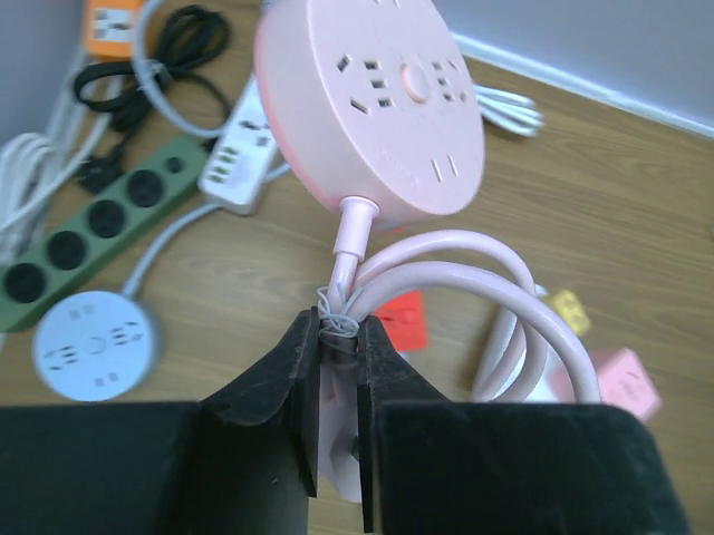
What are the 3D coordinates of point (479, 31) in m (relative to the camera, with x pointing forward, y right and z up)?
(0.487, 0.134, 0.272)

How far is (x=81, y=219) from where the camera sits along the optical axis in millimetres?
399

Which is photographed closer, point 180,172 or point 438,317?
point 180,172

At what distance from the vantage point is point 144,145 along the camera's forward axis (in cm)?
43.8

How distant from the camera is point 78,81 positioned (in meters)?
0.404

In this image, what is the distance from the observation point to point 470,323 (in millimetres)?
473

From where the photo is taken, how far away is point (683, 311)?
0.511 metres

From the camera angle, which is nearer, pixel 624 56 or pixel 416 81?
pixel 416 81

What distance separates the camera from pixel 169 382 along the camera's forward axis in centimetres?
42.5

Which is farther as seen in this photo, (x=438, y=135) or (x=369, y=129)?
(x=438, y=135)

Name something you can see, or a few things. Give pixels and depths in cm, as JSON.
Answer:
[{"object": "blue round socket", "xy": [98, 343], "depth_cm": 39.1}, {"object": "orange strip", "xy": [111, 21], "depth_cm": 41.6}, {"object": "green strip", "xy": [83, 229], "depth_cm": 39.9}, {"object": "white strip", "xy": [240, 167], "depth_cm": 41.2}, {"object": "round pink socket", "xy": [369, 100], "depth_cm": 13.4}]

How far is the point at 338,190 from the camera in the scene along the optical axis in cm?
14.0

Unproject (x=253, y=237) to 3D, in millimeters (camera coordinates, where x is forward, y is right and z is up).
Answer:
(450, -110, 37)

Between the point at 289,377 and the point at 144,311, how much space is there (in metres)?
0.367

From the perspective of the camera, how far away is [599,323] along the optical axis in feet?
1.624

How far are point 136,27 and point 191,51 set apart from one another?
0.170ft

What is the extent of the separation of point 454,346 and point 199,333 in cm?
26.5

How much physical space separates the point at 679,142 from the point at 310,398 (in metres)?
0.627
